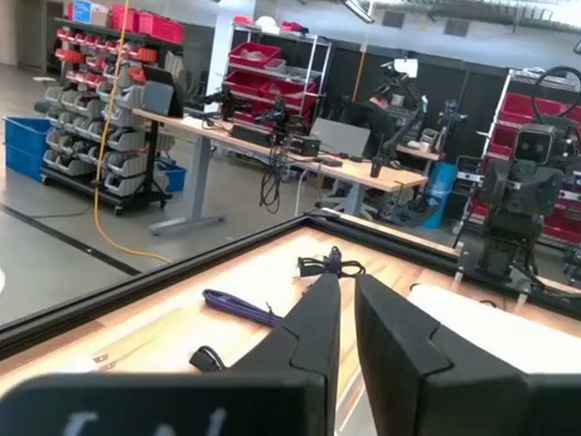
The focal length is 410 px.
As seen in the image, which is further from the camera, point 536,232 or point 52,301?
point 52,301

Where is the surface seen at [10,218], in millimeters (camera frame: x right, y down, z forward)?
(-1733, 5, 2607)

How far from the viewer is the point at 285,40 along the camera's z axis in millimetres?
5021

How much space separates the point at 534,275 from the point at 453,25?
4.579 m

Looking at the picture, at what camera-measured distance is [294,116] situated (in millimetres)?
2390

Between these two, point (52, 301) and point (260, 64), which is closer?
point (52, 301)

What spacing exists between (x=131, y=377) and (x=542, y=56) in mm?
5130

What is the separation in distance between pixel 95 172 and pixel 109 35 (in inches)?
37.60

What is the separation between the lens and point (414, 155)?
4053 millimetres

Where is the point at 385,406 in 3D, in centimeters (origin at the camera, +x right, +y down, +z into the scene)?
(1.9, 3.7, 7.9)

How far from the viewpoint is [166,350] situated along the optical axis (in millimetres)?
387

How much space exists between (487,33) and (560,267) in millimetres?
2628

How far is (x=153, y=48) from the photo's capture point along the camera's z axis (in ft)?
9.041

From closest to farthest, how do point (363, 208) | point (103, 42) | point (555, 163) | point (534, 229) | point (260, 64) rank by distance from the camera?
1. point (555, 163)
2. point (534, 229)
3. point (363, 208)
4. point (103, 42)
5. point (260, 64)

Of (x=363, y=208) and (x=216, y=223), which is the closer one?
(x=363, y=208)

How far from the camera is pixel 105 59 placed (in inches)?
112.55

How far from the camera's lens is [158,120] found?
2528 millimetres

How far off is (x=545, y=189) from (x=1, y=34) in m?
7.003

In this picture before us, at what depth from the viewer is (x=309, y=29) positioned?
5.019 meters

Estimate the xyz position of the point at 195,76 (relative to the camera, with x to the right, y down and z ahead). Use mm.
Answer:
(-1167, -1759, 5151)

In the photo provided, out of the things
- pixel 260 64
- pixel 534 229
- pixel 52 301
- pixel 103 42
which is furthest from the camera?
pixel 260 64

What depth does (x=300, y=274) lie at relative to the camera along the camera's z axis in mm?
591

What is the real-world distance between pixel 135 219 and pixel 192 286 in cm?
261.4
